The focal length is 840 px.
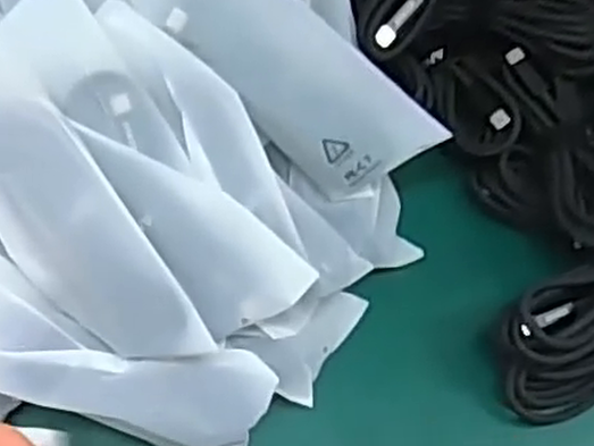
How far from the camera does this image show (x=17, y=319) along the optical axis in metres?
0.302

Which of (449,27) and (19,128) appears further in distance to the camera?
(449,27)

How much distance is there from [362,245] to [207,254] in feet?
0.276

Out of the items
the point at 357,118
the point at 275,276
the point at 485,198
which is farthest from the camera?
the point at 485,198

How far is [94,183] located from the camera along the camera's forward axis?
0.305 metres

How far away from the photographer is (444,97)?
1.407ft

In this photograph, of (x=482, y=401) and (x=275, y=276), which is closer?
(x=275, y=276)

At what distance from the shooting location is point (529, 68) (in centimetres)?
42.3

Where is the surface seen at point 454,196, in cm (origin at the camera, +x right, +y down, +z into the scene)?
(7.4, -1.1, 41.9)

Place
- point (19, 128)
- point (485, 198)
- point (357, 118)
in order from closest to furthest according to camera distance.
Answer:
point (19, 128)
point (357, 118)
point (485, 198)

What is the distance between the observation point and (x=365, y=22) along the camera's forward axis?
1.343 feet

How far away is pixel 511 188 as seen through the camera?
418mm

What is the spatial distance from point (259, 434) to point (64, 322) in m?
0.098

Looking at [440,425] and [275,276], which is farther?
[440,425]

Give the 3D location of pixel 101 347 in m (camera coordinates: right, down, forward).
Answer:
(-0.077, 0.049, 0.324)

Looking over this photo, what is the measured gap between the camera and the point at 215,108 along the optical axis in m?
0.345

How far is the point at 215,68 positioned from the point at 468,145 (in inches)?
5.12

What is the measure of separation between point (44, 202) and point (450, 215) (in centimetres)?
20.0

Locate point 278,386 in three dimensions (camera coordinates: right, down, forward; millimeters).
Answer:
(-8, 69, 352)

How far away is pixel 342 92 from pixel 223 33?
5.5cm

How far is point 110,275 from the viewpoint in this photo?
0.314 meters

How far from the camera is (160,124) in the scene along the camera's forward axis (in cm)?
33.2

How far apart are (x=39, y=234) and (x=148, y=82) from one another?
7.5 cm
